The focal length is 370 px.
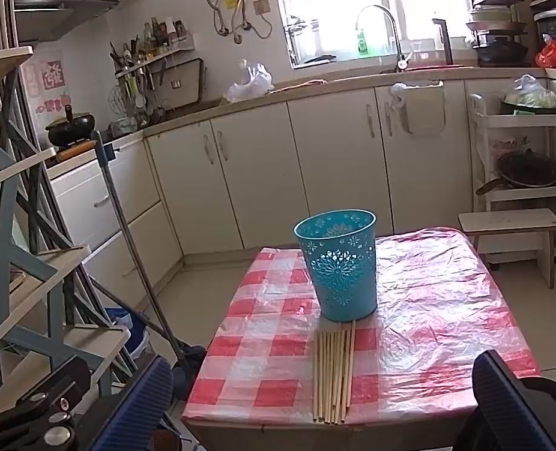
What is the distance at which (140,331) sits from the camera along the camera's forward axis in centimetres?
100.5

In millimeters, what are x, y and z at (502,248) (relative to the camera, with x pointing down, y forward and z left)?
(69, 1109, -774)

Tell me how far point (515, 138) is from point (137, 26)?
2.208 meters

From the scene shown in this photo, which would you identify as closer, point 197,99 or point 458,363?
point 458,363

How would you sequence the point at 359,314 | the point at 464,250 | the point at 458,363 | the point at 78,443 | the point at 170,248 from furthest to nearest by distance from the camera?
the point at 170,248, the point at 464,250, the point at 359,314, the point at 458,363, the point at 78,443

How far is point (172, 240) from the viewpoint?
6.242 ft

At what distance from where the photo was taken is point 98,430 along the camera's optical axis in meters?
0.074

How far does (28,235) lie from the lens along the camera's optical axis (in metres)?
0.568

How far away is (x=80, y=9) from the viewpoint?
1.423 meters

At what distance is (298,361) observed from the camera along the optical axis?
535mm

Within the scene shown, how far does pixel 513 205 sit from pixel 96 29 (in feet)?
8.281

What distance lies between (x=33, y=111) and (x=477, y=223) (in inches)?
84.82

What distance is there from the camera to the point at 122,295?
149.6 cm

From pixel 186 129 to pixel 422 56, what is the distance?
126.7 cm

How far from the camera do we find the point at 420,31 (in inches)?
68.05

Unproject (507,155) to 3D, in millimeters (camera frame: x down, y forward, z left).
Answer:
(-304, 1263, -911)

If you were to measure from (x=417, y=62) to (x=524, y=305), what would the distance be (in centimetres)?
132.5

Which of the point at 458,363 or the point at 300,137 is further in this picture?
the point at 300,137

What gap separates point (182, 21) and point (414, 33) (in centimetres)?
134.7

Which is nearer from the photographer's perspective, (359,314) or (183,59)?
(359,314)

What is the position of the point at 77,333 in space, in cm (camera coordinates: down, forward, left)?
(19.6, 61.5, 39.2)

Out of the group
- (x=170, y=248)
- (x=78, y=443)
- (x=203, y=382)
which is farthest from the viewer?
(x=170, y=248)

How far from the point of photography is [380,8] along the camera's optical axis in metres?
1.627
